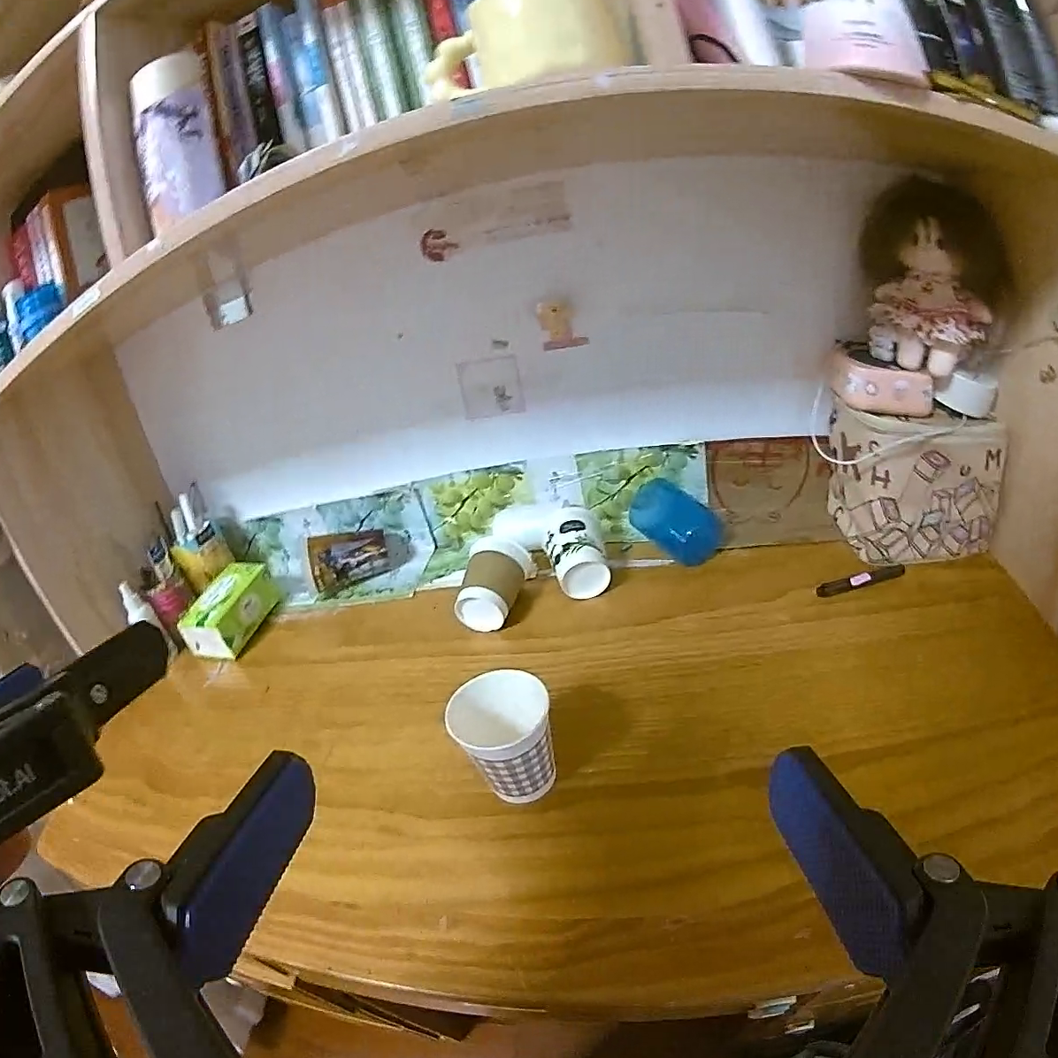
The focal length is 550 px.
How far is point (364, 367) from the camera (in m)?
0.588
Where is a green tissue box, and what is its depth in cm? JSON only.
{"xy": [242, 595], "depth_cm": 62.6}
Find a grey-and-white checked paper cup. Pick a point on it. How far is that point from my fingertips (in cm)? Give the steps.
Where the fingertips would meet: at (547, 745), depth ≈ 12.9 cm
Grey-and-white checked paper cup: at (498, 715), depth ≈ 38.4 cm
Forward = object depth − fingertip depth = 38.4 − 12.9 = 25.5 cm
Right of the fingertips ≈ -3.3 cm
Down from the fingertips ≈ 4.9 cm
Straight-line distance = √(forward² + right² + down²) = √(25.5² + (-3.3)² + 4.9²) = 26.2 cm
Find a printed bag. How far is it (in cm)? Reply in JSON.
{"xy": [921, 500], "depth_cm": 46.5}
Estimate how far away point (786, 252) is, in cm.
46.0
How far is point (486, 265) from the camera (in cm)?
50.9
